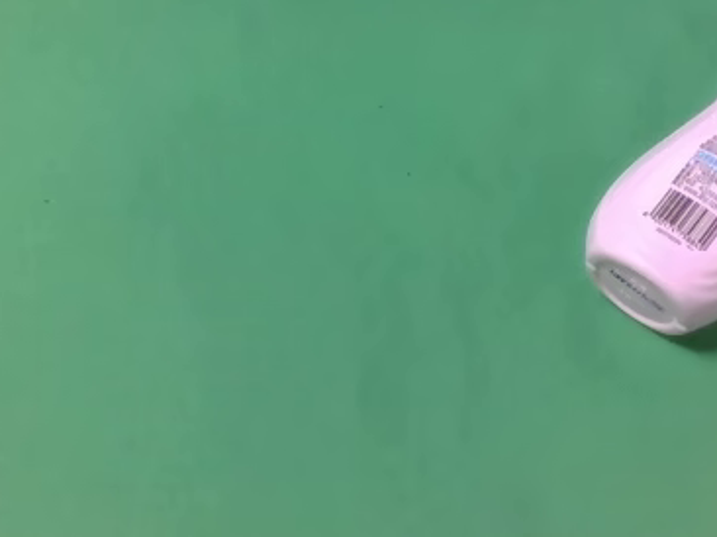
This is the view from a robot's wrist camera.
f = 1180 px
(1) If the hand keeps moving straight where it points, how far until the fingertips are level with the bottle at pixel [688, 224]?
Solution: 198 mm
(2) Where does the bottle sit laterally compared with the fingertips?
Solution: right by 89 mm
